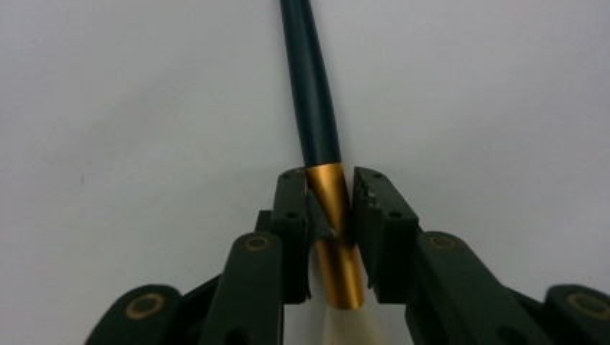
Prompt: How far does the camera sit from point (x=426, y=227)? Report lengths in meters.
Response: Roughly 0.117 meters

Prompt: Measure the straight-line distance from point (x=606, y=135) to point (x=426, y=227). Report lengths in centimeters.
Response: Roughly 7.5 centimeters

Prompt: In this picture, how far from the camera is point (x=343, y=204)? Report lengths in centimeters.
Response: Roughly 9.4 centimeters

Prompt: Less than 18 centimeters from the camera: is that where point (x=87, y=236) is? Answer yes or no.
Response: Yes

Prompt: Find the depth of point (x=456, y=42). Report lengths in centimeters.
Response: Roughly 11.5 centimeters

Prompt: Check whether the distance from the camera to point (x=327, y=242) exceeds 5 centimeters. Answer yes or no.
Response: Yes

